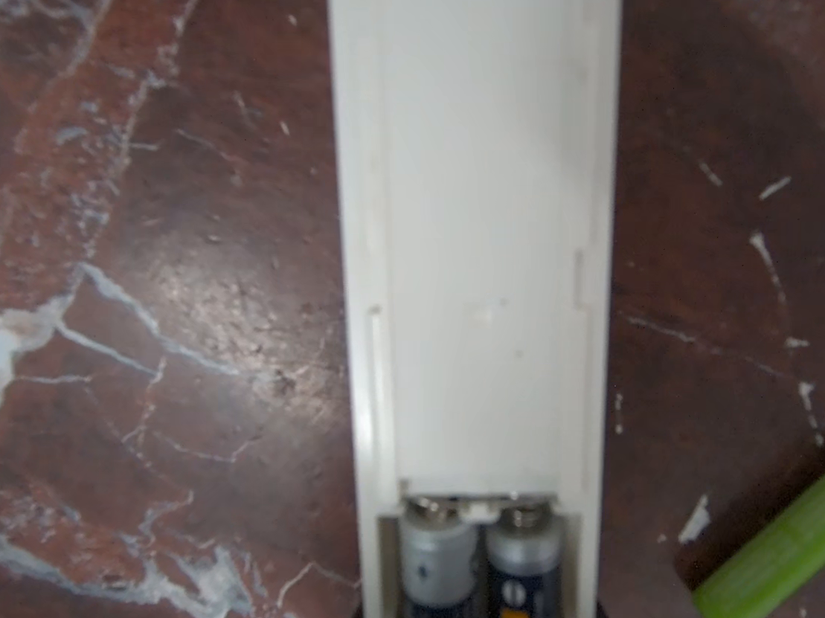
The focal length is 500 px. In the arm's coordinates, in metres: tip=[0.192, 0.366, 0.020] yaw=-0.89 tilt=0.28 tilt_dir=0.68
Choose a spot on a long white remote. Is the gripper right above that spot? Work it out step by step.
Long white remote: at (473, 173)
Going straight down, the gripper lands at: (467, 564)
Offset right in the picture ≈ 0.000 m
Offset up in the picture ≈ 0.070 m
Picture right, in the arm's axes = (cos(yaw), sin(yaw)) = (cos(-0.89), sin(-0.89)) = (0.629, -0.777)
Picture up, in the arm's axes = (-sin(yaw), cos(yaw)) = (0.777, 0.629)
Move = offset right · picture right + offset up · picture up = 0.000 · (0.629, -0.777) + 0.070 · (0.777, 0.629) = (0.054, 0.044) m
Goal = tip + move = (0.192, 0.366) + (0.054, 0.044) = (0.246, 0.410) m
Distance to move = √(0.054² + 0.044²) = 0.070 m
Lined up (within 0.02 m)? 0.070 ≥ 0.02, so no
